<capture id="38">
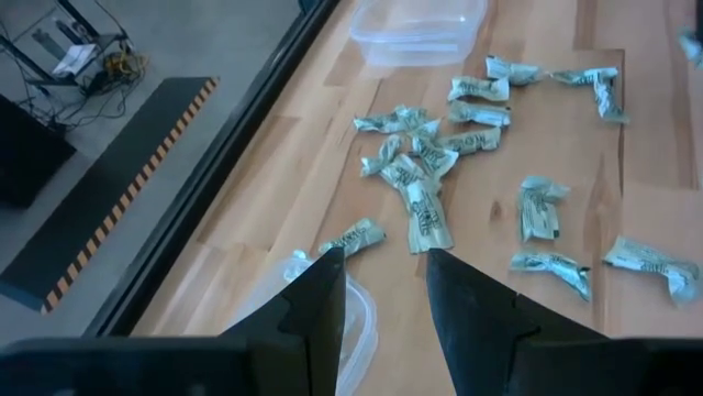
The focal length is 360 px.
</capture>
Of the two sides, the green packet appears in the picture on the right.
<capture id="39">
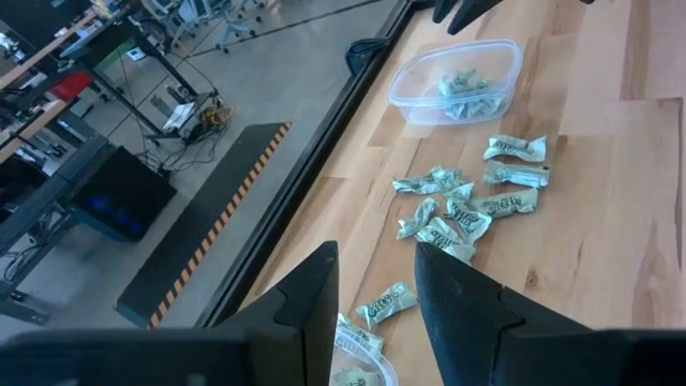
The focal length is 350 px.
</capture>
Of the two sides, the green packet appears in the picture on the right.
